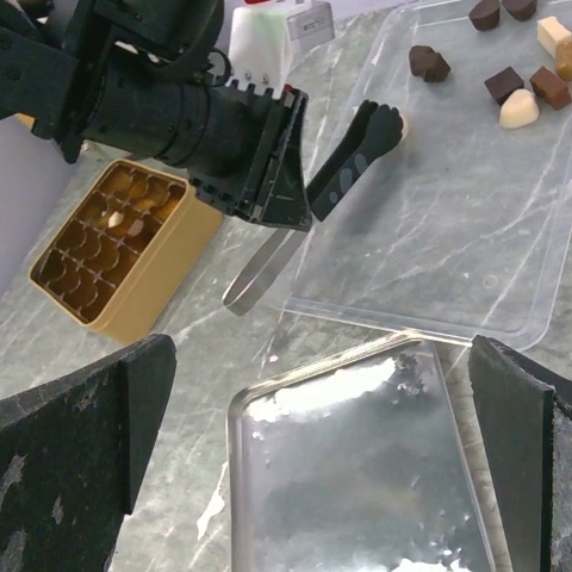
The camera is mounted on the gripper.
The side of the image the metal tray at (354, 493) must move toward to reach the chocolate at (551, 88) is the right.
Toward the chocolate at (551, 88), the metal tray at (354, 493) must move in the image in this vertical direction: up.
